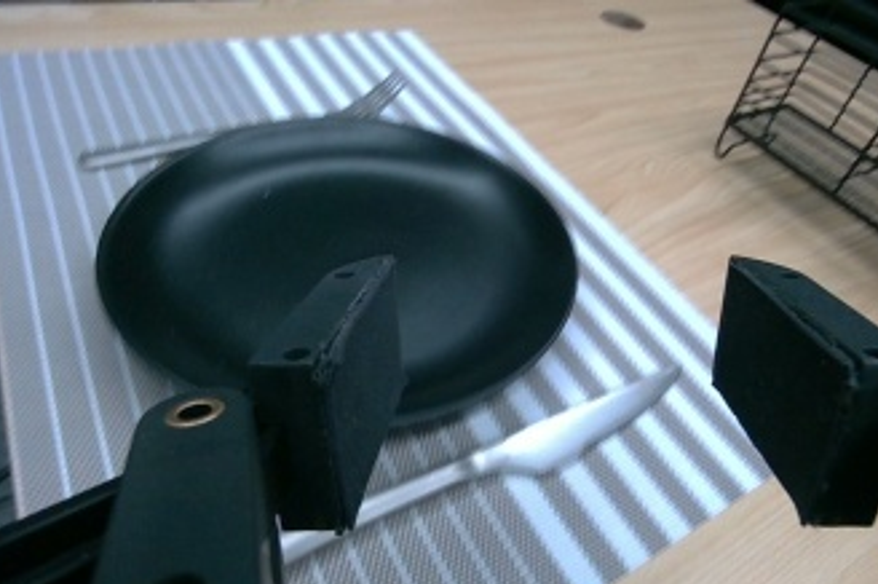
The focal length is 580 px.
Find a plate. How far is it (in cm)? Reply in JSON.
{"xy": [295, 196], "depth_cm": 31.4}
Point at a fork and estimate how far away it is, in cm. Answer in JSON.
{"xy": [95, 159], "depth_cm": 31.9}
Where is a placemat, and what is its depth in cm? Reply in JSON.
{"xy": [469, 569], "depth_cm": 21.0}
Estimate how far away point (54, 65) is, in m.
0.37
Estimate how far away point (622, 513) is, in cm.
23.5
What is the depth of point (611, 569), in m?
0.22
